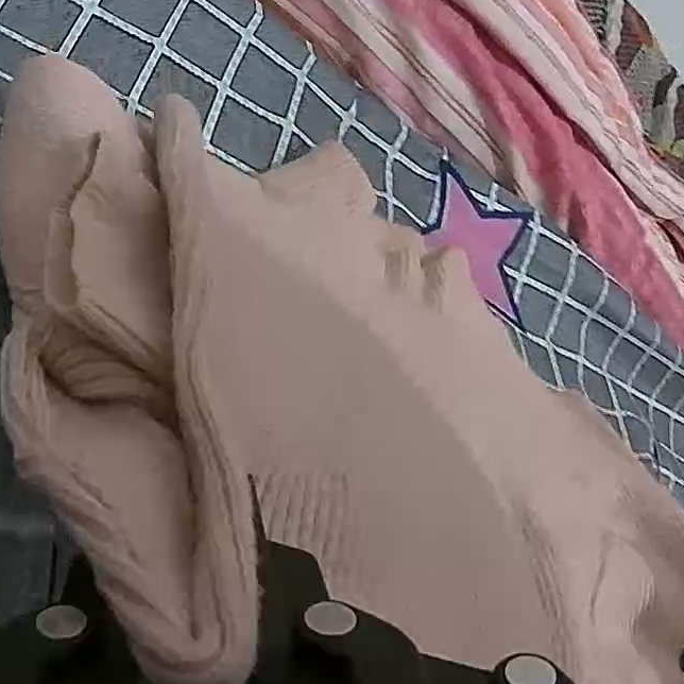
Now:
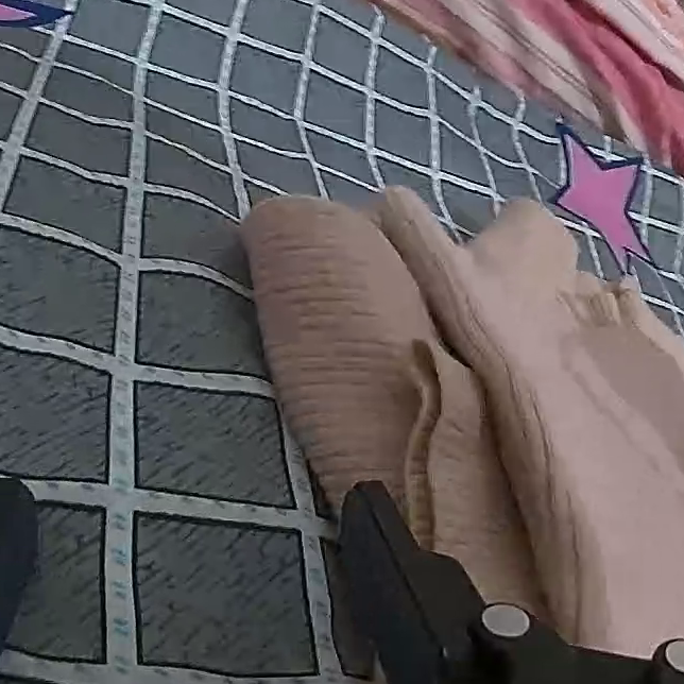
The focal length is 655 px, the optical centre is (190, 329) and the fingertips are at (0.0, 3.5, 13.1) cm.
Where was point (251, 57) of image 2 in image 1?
[102, 32]
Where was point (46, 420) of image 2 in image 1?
out of view
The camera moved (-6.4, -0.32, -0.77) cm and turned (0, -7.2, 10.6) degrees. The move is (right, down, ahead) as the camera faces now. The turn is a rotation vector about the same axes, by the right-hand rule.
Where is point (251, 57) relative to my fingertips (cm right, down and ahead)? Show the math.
In image 1: (102, 32)
Lens distortion: too large to triangulate
Estimated depth ~ 32.0 cm
Right of the camera ~ 3.2 cm
Down from the camera ~ -14.2 cm
From the fingertips = (right, down, depth) - fingertips = (3.2, -14.2, 32.0) - (0.0, 3.5, 13.1) = (3.2, -17.7, 18.9) cm
Between the fingers? no
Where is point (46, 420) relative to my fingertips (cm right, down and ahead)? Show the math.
In image 1: out of view, so can't triangulate
Estimated depth ~ 13.7 cm
Right of the camera = (x - centre x) * depth / focal length = (46 - 190) * 13.7 / 655 = -3.0 cm
Down from the camera = (y - centre y) * depth / focal length = (420 - 329) * 13.7 / 655 = 1.9 cm
From the fingertips = (right, down, depth) - fingertips = (-3.0, 1.9, 13.7) - (0.0, 3.5, 13.1) = (-3.0, -1.6, 0.6) cm
Between the fingers? maybe
